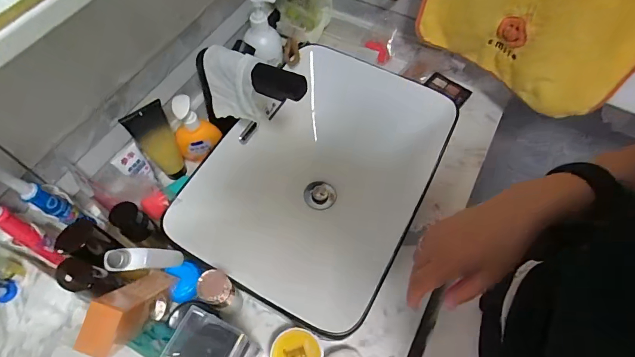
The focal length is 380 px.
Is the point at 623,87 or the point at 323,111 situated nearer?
the point at 623,87

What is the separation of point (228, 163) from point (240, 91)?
17.2 cm

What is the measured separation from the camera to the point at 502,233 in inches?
12.83

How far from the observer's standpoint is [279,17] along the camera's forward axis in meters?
0.70

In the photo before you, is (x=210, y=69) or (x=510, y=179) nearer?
(x=210, y=69)

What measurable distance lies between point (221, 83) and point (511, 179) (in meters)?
0.69

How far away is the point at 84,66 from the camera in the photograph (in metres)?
0.58

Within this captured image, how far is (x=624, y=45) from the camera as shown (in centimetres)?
49.0

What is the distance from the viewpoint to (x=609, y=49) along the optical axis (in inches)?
19.70

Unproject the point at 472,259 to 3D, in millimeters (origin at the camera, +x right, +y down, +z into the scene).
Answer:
(135, 71, 327)

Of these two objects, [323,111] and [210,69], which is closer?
[210,69]

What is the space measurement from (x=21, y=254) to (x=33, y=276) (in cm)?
3.1

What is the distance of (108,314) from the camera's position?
37.2 centimetres

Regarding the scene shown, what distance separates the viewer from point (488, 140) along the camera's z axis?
69.2 cm

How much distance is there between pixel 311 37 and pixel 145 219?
1.446 feet

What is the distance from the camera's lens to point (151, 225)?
20.92 inches

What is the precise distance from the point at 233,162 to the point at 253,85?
0.649 feet

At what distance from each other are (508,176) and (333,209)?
1.465 ft

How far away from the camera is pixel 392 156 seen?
0.71 metres

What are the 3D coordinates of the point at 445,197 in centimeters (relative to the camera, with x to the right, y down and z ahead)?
(22.1, 3.2, 65.0)

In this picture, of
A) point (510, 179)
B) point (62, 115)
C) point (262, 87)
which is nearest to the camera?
point (262, 87)

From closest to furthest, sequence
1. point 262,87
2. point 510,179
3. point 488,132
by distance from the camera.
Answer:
point 262,87, point 488,132, point 510,179

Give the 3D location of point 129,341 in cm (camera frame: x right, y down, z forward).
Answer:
(-20.9, 18.2, 42.0)
